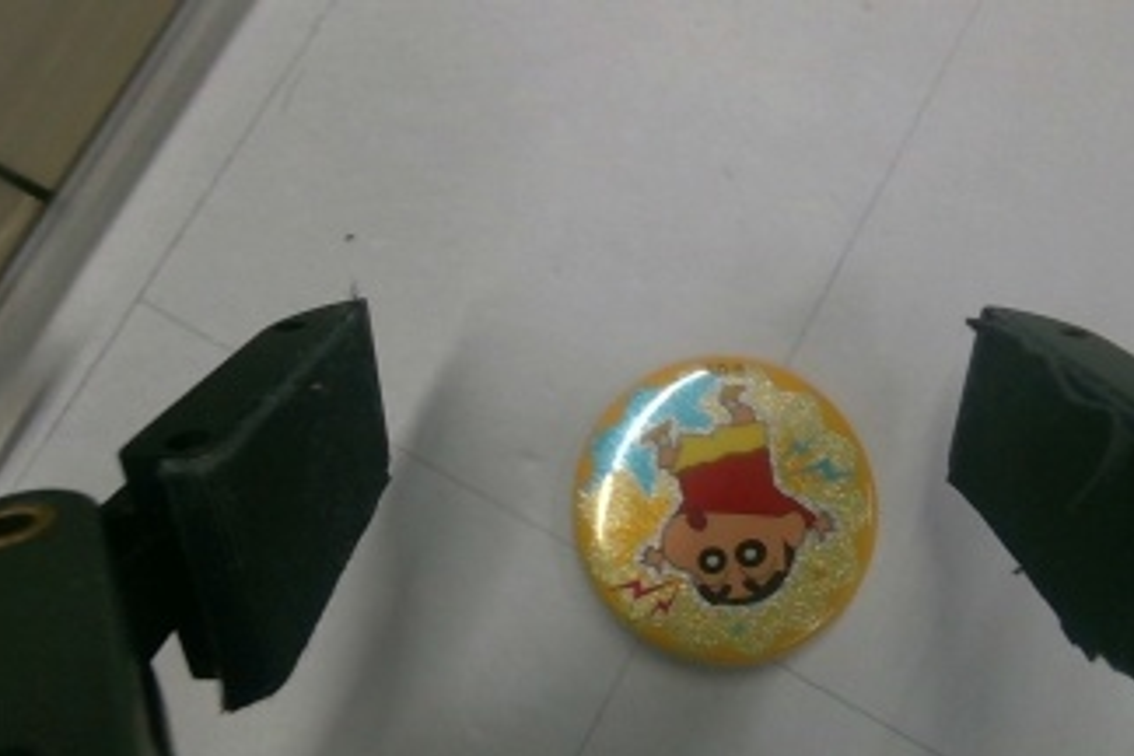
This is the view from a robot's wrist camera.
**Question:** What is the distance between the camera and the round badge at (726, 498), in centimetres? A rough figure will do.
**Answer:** 11

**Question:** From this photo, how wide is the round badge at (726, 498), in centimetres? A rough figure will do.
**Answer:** 4

